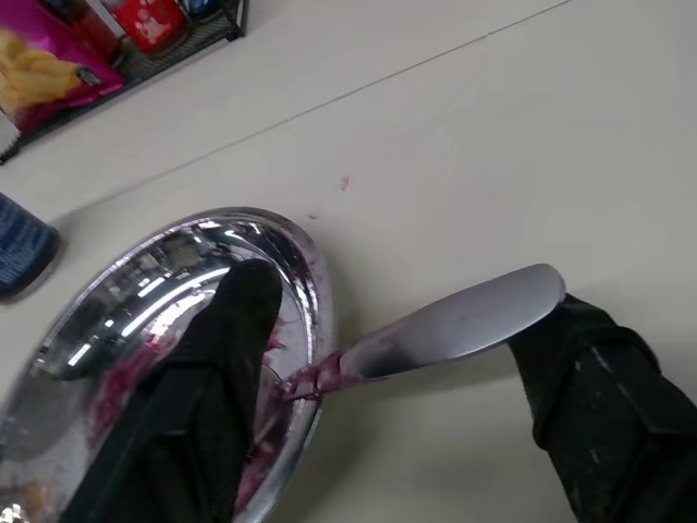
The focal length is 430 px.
**I want to know how far the surface at x=570, y=337 is from the camera. Give it in centimetres. Return JSON.**
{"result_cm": 7.0}

**Is the surface at x=156, y=269 nearer to the point the photo was taken from than the surface at x=444, y=415? Return JSON.**
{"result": false}

**In terms of distance to the camera, which is greater: the slim silver spoon seen at x=457, y=325 or the surface at x=392, y=245? Return JSON.**
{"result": "surface at x=392, y=245"}

**Find how much deeper the surface at x=219, y=178 is than the surface at x=142, y=327 in this image. Give it in centimetres. Return JSON.**
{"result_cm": 5.0}

